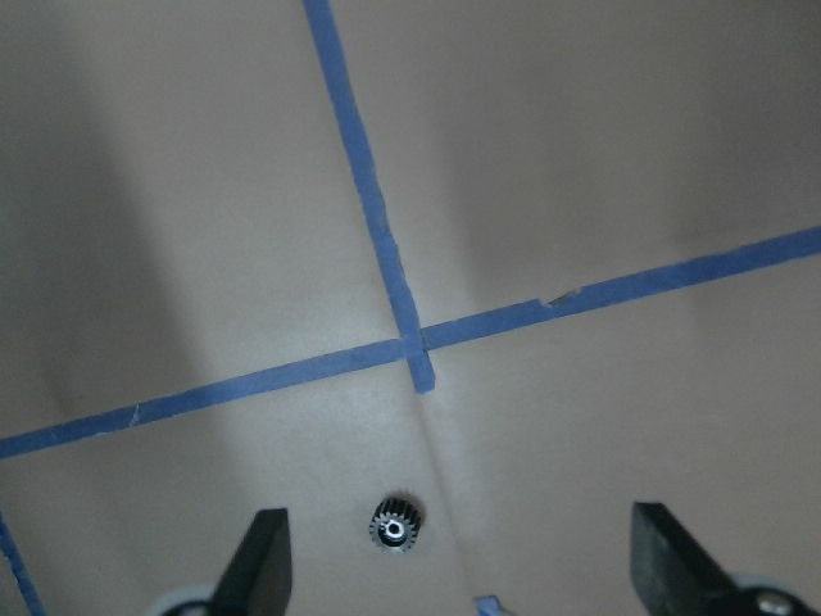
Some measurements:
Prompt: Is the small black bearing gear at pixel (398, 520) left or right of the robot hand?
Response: left

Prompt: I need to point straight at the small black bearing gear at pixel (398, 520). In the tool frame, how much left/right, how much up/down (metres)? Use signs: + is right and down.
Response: -0.019, 0.047

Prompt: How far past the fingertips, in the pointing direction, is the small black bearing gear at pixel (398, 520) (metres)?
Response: 0.098

